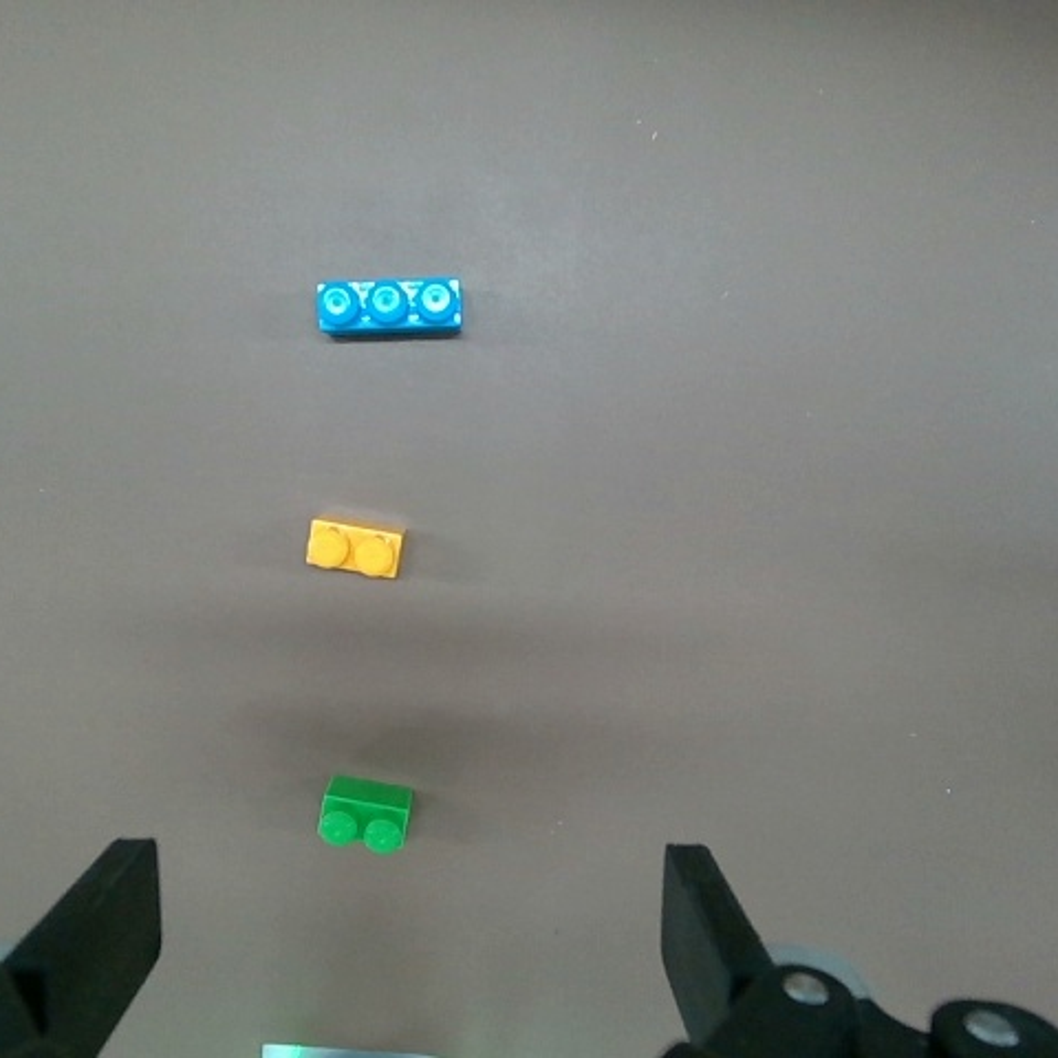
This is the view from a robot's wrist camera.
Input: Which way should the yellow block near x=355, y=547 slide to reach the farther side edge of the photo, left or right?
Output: Right
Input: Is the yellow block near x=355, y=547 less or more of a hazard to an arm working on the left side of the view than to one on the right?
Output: More
